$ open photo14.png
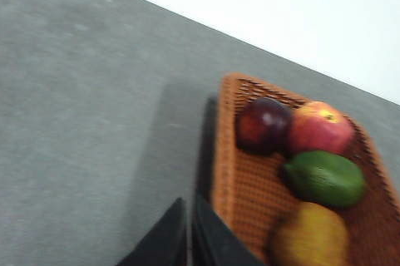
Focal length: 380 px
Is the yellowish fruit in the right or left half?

right

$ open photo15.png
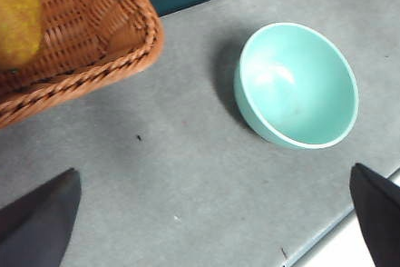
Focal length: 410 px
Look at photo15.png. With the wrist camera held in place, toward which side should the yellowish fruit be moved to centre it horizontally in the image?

right

